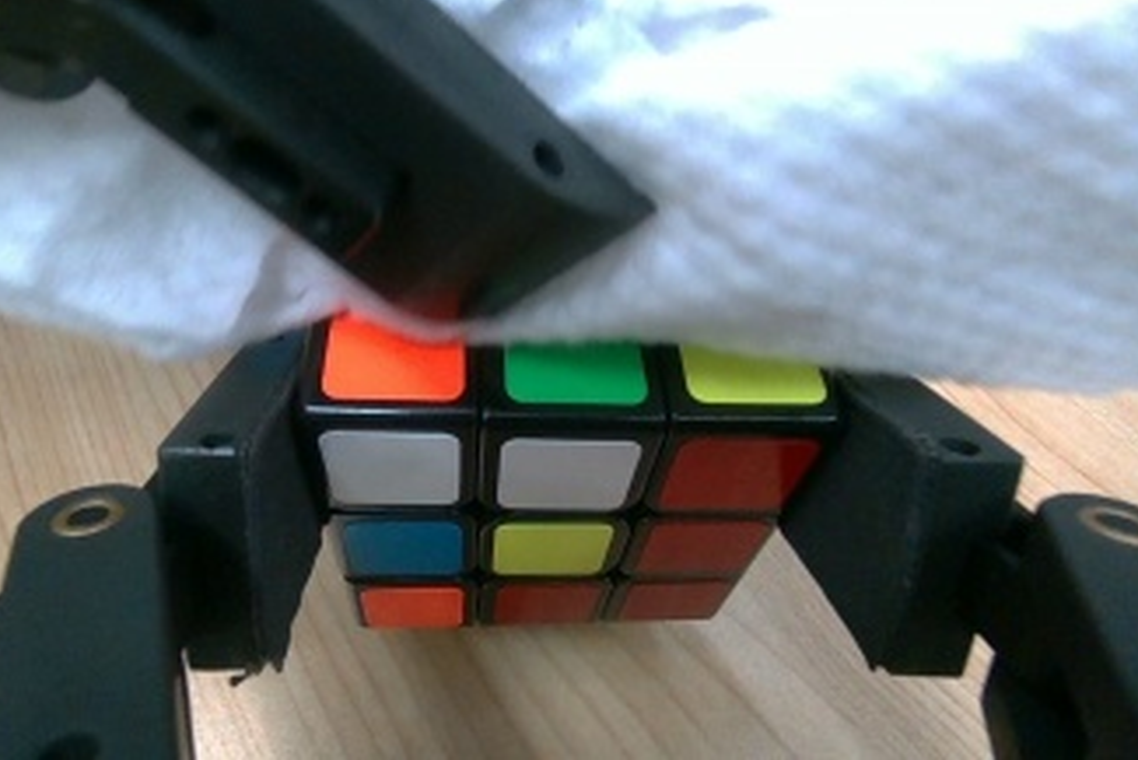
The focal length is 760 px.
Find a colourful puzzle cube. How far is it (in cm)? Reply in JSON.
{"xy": [554, 481], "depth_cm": 8.1}
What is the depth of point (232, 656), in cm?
7.1
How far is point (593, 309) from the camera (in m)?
0.065
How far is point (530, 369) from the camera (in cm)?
7.6
